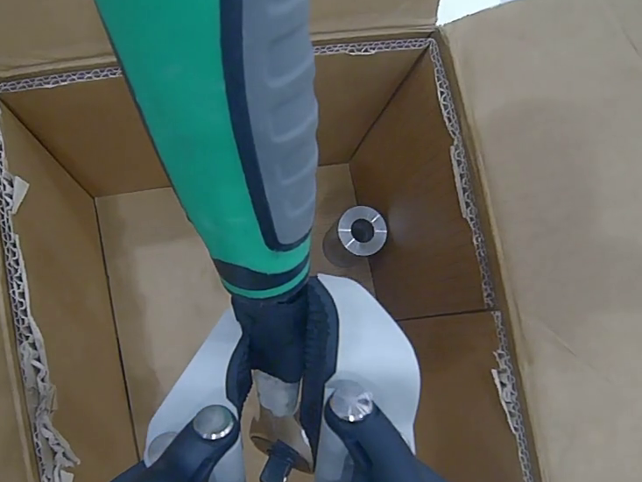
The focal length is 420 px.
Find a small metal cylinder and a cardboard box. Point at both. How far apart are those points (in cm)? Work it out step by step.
Small metal cylinder: pixel (362, 232), depth ≈ 33.6 cm
Cardboard box: pixel (589, 179), depth ≈ 20.0 cm
Offset in the image plane ≈ 9.3 cm
Depth offset = 33.6 − 20.0 = 13.6 cm
Total distance = √(offset in the image plane² + depth offset²) = √(9.3² + 13.6²) = 16.5 cm
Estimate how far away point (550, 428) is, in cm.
21.2
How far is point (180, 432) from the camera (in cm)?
8.5
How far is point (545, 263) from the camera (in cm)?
21.0
